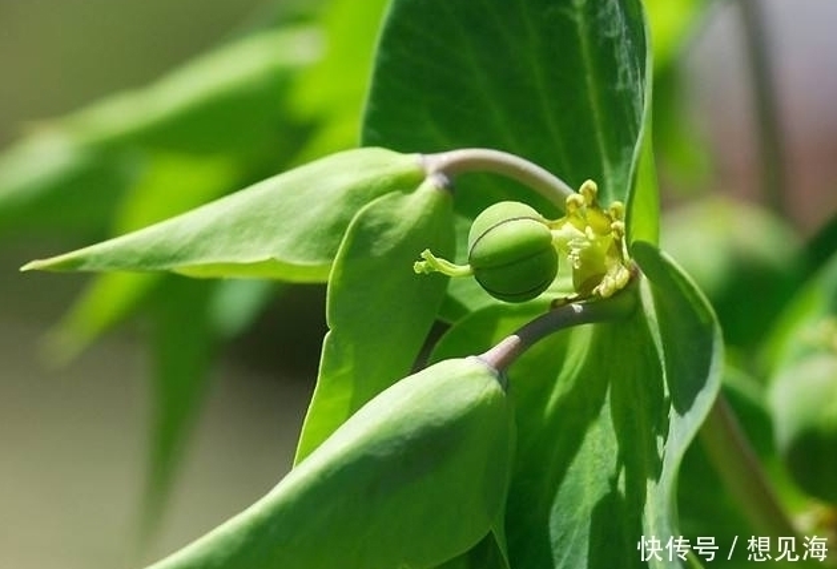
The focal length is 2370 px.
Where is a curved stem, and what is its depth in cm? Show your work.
Position in the image: (501, 168)
Opposite edges: (423, 154), (574, 192)
Span in pixels = sqrt((574 - 423)^2 + (192 - 154)^2) = 156 px
True span ≈ 1.2 cm
Distance from the camera = focal length * true span / span in pixels = 2370 * 1.2 / 156 = 18.2 cm
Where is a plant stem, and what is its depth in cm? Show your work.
Position in the image: (559, 323)
Opposite edges: (481, 358), (636, 293)
Span in pixels = sqrt((636 - 481)^2 + (358 - 293)^2) = 168 px
True span ≈ 1.2 cm
Distance from the camera = focal length * true span / span in pixels = 2370 * 1.2 / 168 = 16.9 cm
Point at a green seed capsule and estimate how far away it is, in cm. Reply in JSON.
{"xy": [512, 251], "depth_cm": 17.1}
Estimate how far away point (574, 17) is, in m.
0.192
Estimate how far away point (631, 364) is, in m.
0.182
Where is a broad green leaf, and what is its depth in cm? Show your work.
Position in the image: (260, 224)
Opposite edges: (24, 267), (423, 176)
Span in pixels = sqrt((423 - 24)^2 + (267 - 176)^2) = 409 px
True span ≈ 3.1 cm
Distance from the camera = focal length * true span / span in pixels = 2370 * 3.1 / 409 = 18.0 cm
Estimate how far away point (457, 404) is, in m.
0.164
